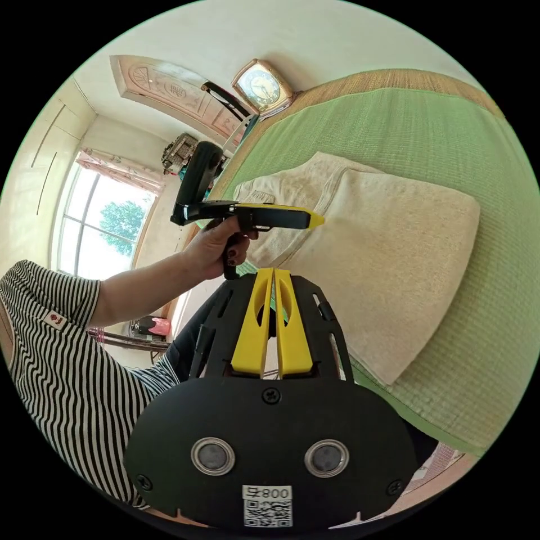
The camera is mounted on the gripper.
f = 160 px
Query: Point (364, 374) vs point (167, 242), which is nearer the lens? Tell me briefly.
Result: Comparing point (364, 374) and point (167, 242), the smaller distance from the camera belongs to point (364, 374).
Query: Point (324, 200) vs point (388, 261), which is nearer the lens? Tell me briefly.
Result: Comparing point (324, 200) and point (388, 261), the smaller distance from the camera belongs to point (388, 261).
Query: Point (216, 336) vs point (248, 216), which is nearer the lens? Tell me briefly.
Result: Comparing point (216, 336) and point (248, 216), the smaller distance from the camera belongs to point (216, 336).
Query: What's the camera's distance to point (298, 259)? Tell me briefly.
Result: Point (298, 259) has a depth from the camera of 9.3 inches.
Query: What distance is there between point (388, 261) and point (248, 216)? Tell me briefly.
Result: The real-world distance between point (388, 261) and point (248, 216) is approximately 6.8 inches.
